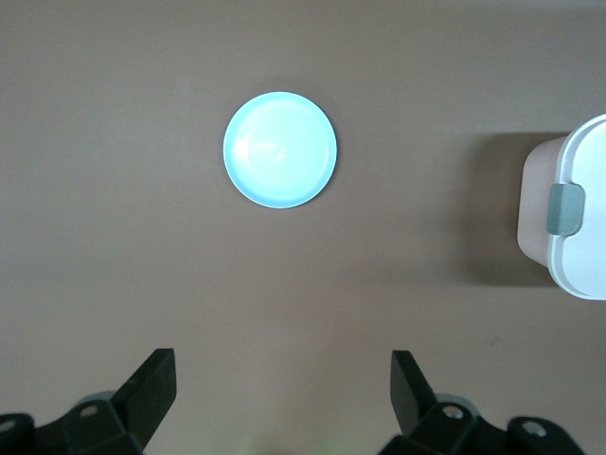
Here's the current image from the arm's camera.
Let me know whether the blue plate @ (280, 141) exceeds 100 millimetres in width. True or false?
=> true
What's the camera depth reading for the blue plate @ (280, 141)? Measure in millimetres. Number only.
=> 605
